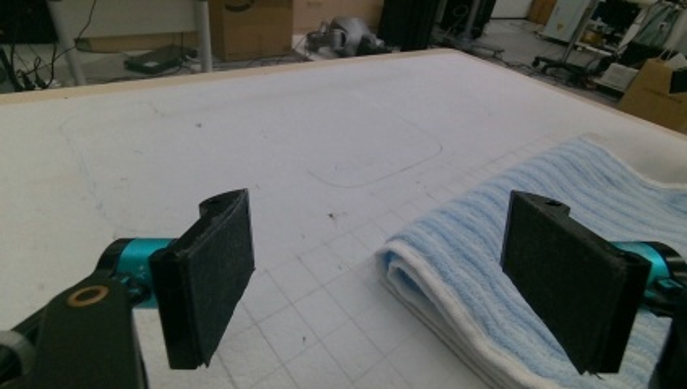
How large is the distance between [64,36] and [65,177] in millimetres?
1633

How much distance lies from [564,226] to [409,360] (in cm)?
10.8

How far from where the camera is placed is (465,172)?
0.999ft

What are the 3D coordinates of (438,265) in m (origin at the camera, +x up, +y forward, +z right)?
(-0.037, 0.183, 0.049)

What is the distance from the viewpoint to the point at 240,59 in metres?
2.310

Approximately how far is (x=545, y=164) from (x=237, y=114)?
0.277 metres

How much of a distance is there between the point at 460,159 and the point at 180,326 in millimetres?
297

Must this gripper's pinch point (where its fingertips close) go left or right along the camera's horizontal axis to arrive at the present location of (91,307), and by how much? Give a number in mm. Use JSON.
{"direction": "left", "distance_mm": 50}

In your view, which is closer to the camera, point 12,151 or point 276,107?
point 12,151

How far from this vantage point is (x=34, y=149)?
24.6cm

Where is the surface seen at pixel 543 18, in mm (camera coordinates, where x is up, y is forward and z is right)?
(2074, 4112, 2355)

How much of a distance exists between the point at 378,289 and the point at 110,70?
2273 millimetres

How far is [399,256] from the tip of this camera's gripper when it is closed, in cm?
7.8

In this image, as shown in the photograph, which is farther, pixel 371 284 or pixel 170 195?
pixel 170 195

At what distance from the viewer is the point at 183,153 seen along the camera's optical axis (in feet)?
0.876

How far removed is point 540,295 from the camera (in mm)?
87

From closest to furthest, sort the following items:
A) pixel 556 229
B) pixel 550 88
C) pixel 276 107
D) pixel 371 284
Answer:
pixel 556 229, pixel 371 284, pixel 276 107, pixel 550 88

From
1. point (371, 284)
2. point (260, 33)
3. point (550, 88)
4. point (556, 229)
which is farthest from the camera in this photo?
point (260, 33)

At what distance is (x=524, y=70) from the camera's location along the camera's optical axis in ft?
10.066

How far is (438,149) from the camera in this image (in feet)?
1.089

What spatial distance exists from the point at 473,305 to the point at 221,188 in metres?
0.172

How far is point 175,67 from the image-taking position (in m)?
2.027

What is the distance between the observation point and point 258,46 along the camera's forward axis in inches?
91.90

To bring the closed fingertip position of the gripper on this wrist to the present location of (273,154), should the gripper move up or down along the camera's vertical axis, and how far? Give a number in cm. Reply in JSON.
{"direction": "up", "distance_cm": 3.9}

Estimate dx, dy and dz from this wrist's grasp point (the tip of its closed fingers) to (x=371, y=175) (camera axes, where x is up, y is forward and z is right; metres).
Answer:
(0.022, 0.166, 0.013)

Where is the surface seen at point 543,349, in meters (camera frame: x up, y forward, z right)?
(-0.077, 0.174, 0.100)

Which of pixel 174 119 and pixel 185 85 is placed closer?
pixel 174 119
